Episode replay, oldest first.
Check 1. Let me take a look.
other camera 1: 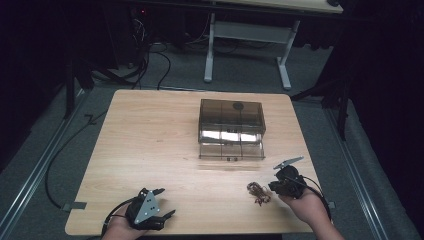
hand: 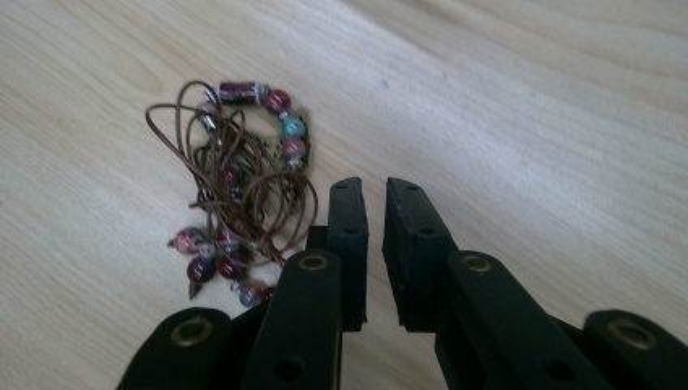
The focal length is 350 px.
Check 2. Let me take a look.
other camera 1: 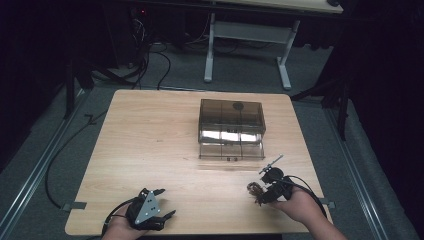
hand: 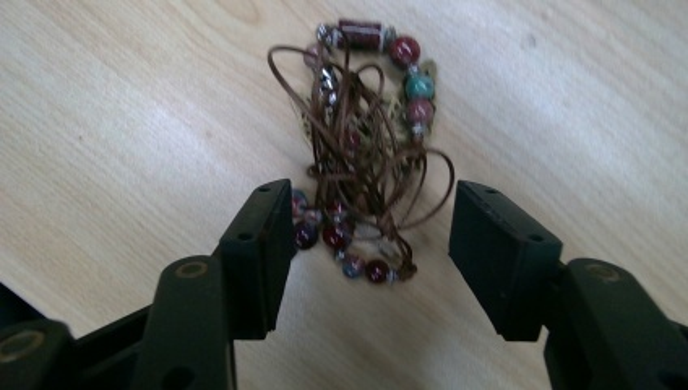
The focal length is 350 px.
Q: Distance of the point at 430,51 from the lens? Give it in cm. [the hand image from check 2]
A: approximately 11.2 cm
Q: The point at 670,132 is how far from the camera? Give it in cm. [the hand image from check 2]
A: approximately 11.0 cm
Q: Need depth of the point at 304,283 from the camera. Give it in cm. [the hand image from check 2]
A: approximately 12.3 cm
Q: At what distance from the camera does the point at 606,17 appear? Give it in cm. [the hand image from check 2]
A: approximately 10.7 cm
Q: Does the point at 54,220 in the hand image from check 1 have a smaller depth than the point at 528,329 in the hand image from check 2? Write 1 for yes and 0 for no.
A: 0
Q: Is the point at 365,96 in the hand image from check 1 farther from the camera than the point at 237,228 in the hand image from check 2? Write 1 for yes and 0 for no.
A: 1
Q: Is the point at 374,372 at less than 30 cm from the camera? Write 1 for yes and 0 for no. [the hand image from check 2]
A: 1
